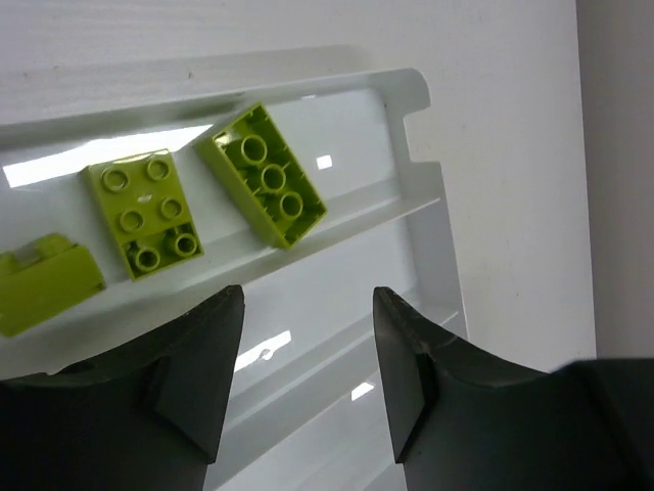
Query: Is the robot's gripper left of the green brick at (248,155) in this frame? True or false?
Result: false
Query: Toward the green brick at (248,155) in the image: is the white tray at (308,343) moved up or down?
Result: up
